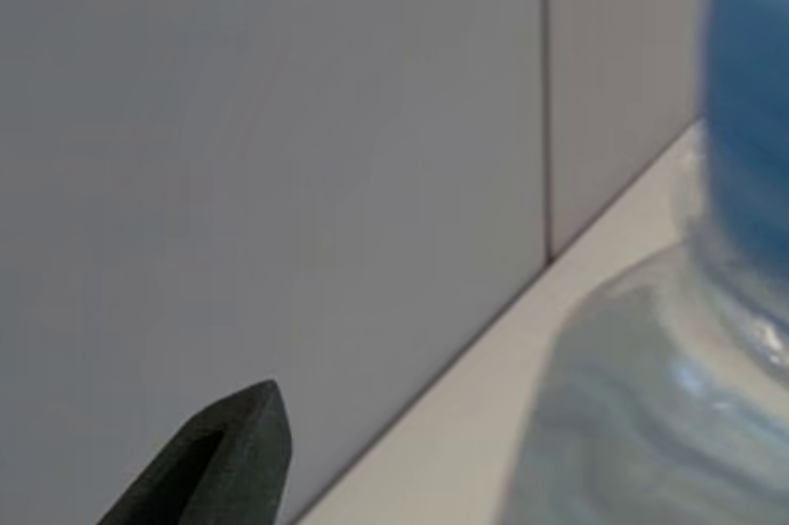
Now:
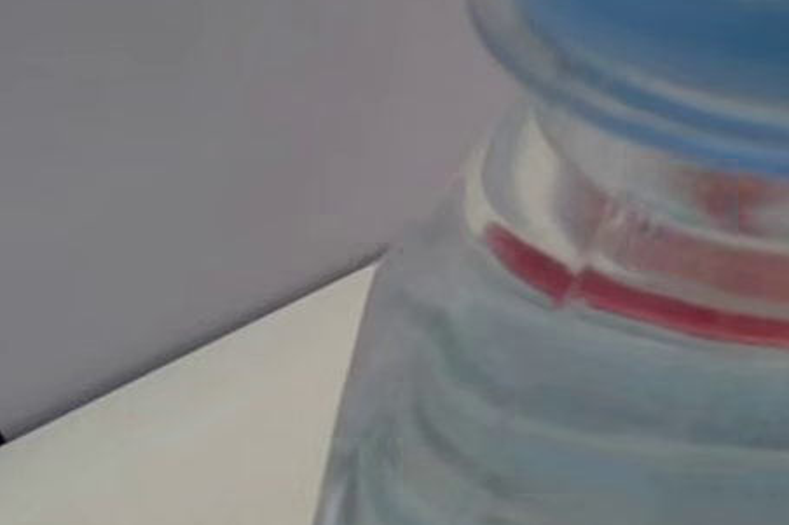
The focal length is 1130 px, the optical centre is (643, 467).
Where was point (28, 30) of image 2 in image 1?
out of view
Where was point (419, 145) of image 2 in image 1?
out of view
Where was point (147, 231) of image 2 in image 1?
out of view
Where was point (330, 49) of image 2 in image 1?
out of view
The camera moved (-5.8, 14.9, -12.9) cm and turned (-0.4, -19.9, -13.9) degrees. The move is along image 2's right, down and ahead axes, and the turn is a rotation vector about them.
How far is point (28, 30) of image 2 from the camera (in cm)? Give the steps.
In image 1: out of view, so can't triangulate
Depth by eye ≈ 23.6 cm
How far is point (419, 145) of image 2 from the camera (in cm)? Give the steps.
In image 1: out of view, so can't triangulate
Depth by eye ≈ 31.5 cm
